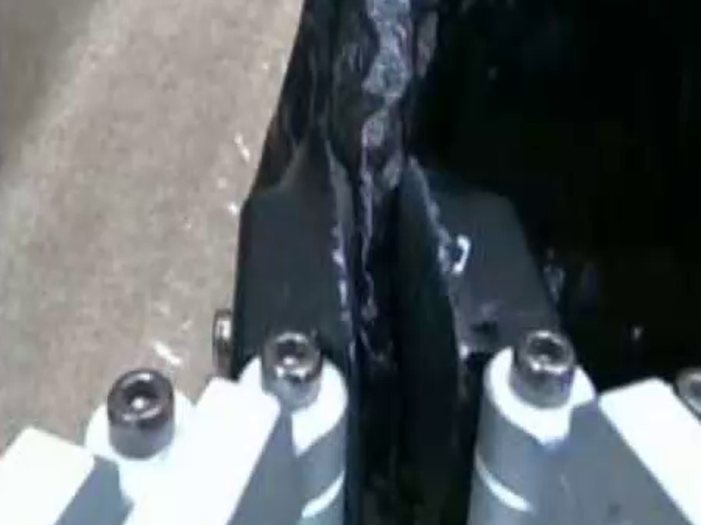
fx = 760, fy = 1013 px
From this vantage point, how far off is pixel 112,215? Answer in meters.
The camera is 0.41 m from pixel 112,215.
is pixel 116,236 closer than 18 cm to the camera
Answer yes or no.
no
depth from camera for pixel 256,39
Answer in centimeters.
I'd estimate 46 cm.
